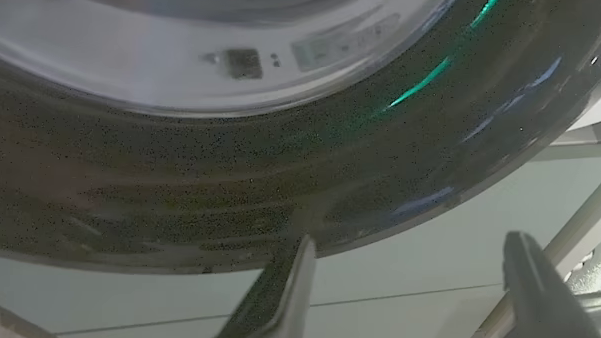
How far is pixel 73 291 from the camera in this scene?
0.757 m

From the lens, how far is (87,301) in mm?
794

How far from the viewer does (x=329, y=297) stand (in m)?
0.825

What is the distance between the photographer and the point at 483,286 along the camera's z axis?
2.756ft

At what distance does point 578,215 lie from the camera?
2.033 ft

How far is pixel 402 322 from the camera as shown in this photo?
0.978 metres

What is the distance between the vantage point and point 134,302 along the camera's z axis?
2.624 ft
